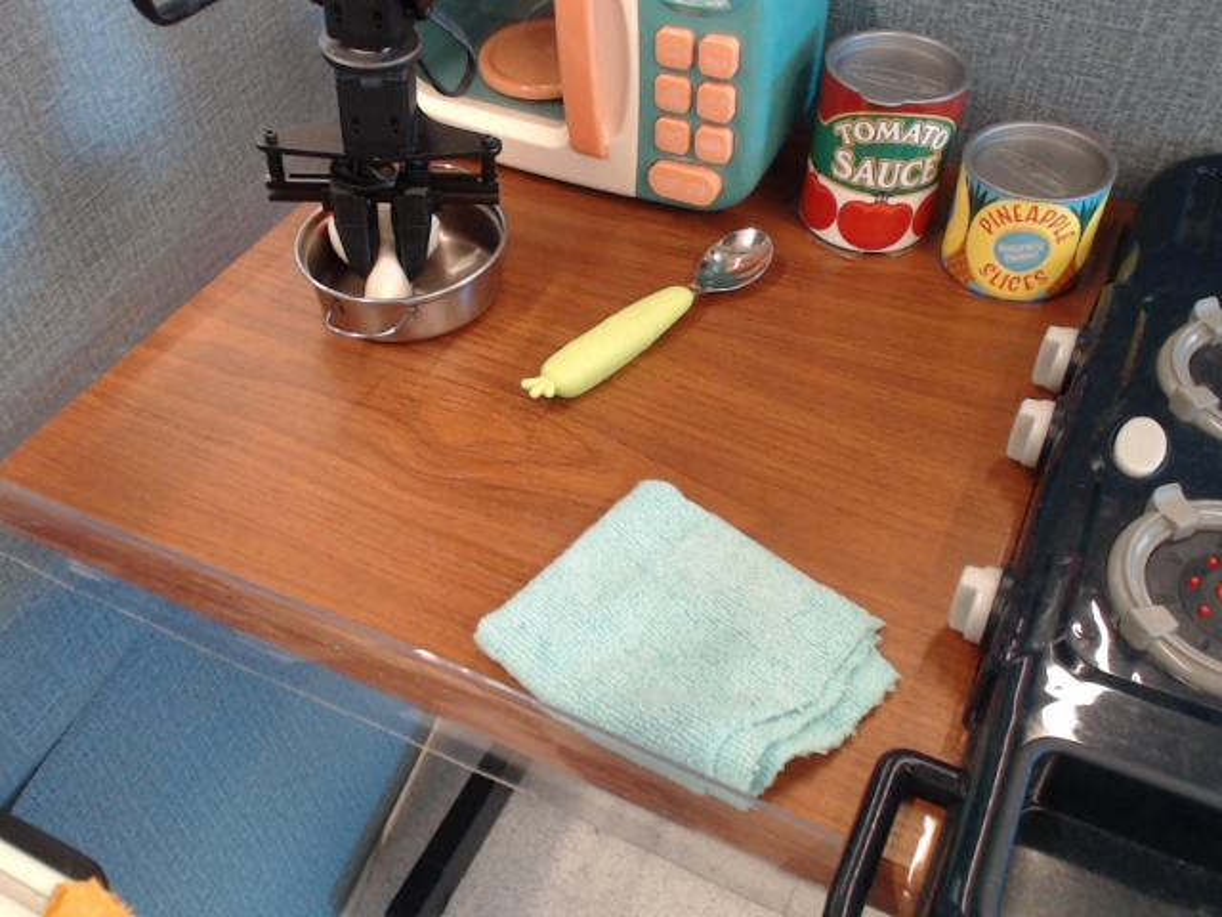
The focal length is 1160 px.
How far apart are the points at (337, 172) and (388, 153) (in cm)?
2.7
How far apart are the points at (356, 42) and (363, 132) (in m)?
0.039
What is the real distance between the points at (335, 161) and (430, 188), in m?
0.044
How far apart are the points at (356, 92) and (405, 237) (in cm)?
7.0
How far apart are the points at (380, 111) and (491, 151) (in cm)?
5.0
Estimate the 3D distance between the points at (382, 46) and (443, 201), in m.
0.079
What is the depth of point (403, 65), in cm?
45.8
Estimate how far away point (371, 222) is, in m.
0.529
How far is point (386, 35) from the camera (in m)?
0.450
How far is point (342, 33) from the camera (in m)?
0.452
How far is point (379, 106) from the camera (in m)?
0.473
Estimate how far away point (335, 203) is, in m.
0.501
